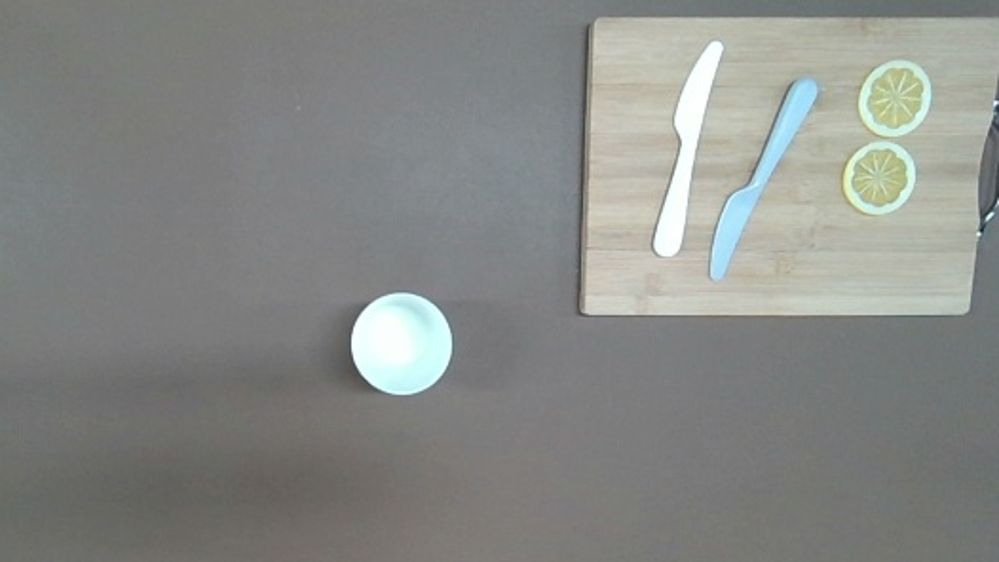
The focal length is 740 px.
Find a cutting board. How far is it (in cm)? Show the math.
Position in the image: (815, 255)
Edges: (790, 19), (790, 314)
Span in pixels = 314 - 19 = 295 px
True span ≈ 23.7 cm
Distance = focal length * true span / span in pixels = 740 * 23.7 / 295 = 59.5 cm
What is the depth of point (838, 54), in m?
0.586
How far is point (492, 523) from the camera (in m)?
0.655
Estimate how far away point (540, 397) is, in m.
0.638
